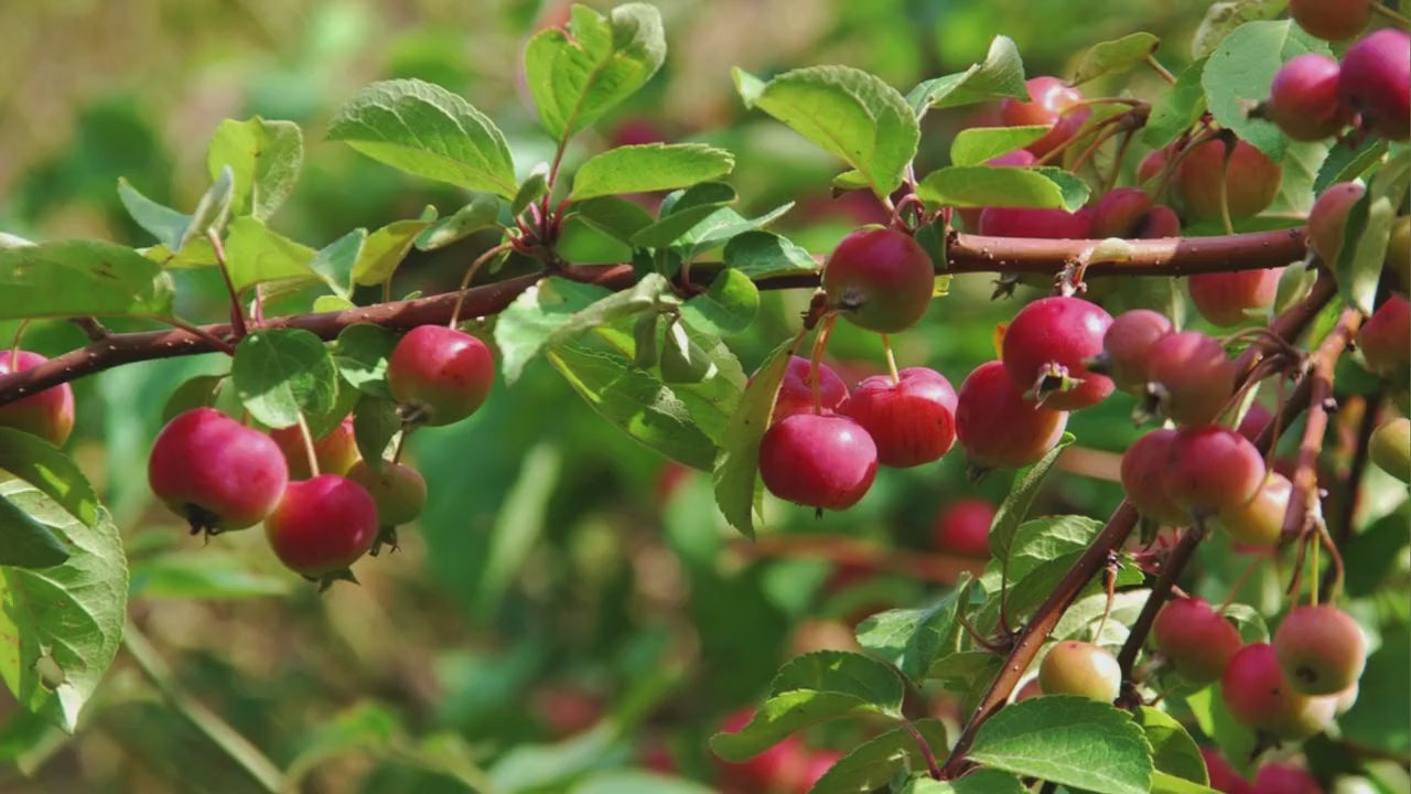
Input: Could you estimate how far the serrated leaf at (427, 136) is from the camera, in centimetres? Digits only.
Output: 48.4
Input: the depth at the dark red fruit at (216, 471), in centimetres? Digits only.
Output: 47.9
Input: Please report the distance between the lens and point (54, 615). (in centimetres) Digits only.
Output: 50.5
Input: How far are the dark red fruit at (216, 471) and the serrated leaf at (427, 136) from each other, in centimetres? Digits only.
Output: 7.2
Input: Please tell me the depth of the green leaf at (749, 441) as seen from the camera. (in centimetres) Digits only.
Output: 49.0
Input: How far from the camera would you say point (627, 174) is, in centimetres? Digits only.
Output: 48.3
Input: Estimate, in the real 3D scene, the distance from point (54, 615) to the green leaf at (749, 441). (in centimetres) Digits only.
Output: 13.8
Input: So how far away from us is point (1019, 539) in this picture, in centimetres? Digits only.
Output: 52.1
